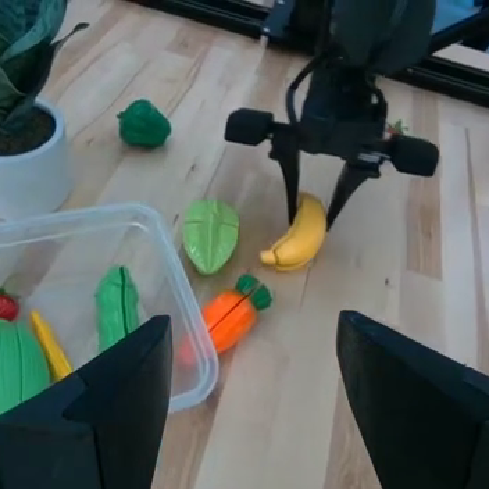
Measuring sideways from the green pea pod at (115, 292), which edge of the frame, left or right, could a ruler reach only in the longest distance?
right
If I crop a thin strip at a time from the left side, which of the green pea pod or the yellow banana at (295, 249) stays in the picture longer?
the yellow banana
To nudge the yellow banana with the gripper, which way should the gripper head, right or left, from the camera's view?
right
